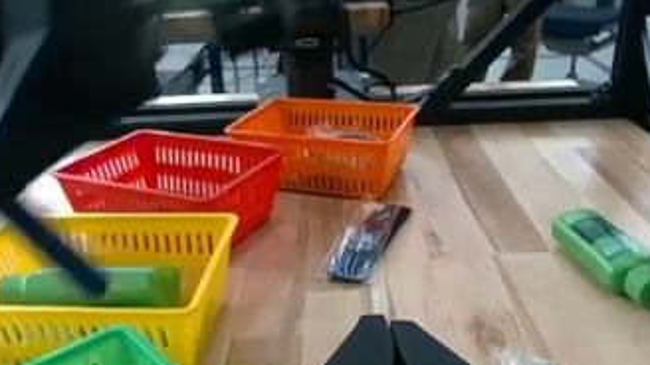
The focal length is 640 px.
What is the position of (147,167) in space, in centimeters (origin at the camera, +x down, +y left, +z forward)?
(-1.4, 18.7, 68.6)

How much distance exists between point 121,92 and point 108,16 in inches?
0.99

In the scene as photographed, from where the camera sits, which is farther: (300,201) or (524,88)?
(524,88)

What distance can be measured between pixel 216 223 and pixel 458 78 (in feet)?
1.62

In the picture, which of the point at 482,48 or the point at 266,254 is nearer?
the point at 266,254

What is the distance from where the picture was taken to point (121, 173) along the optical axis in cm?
66.1

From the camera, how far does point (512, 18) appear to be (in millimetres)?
839

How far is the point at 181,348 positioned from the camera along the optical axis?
377mm

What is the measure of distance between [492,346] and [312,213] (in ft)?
0.87

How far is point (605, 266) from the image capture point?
0.47 metres

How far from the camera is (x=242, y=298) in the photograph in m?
0.49

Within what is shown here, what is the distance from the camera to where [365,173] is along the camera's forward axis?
2.135ft

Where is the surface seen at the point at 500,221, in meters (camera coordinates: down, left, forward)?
(0.037, -0.164, 0.600)

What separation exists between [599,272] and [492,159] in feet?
0.96

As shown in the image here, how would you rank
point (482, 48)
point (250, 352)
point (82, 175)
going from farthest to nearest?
1. point (482, 48)
2. point (82, 175)
3. point (250, 352)

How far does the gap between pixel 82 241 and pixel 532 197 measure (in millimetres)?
426

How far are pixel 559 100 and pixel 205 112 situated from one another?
503 millimetres

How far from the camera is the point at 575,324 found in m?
0.43

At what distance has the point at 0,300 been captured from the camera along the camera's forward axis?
42.5 centimetres

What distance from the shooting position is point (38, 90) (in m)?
0.22

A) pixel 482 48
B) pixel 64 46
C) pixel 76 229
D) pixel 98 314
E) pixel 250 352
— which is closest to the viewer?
pixel 64 46

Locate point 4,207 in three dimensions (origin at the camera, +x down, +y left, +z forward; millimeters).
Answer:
(9, 107, 215)

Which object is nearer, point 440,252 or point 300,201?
point 440,252
